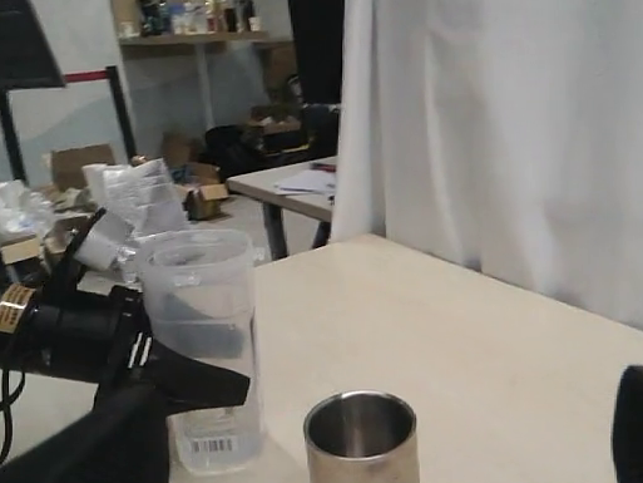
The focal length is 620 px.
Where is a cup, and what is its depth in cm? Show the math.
Location: (359, 432)
Edge pixels: (311, 481), (419, 474)
Size in pixels = √((419 - 311)² + (481 - 474)²) = 108 px
Real size ≈ 6.6 cm
Distance from the camera = focal length · real size / size in pixels = 620 · 6.6 / 108 = 37.9 cm
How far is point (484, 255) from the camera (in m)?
0.79
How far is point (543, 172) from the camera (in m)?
0.70
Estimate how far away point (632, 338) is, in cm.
62.4
